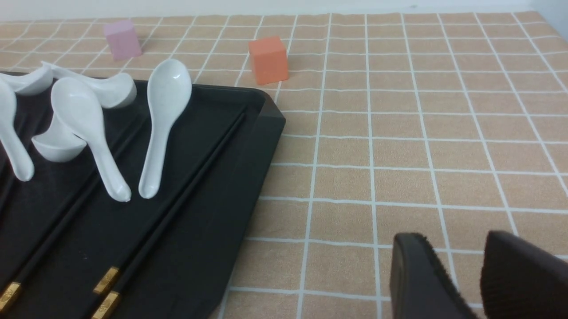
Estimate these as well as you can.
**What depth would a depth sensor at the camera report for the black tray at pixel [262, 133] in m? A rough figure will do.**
It's roughly 0.36 m from the lens.

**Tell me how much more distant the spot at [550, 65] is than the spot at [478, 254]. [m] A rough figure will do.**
About 0.17 m further away.

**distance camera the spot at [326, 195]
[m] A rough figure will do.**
Roughly 0.33 m.

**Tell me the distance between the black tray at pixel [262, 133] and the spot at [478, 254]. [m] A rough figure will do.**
Around 0.20 m.

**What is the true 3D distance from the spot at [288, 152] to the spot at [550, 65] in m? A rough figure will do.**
About 0.31 m apart.

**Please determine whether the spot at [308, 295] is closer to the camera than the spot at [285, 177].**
Yes.

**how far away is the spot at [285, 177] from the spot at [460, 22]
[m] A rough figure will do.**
0.36 m or so.

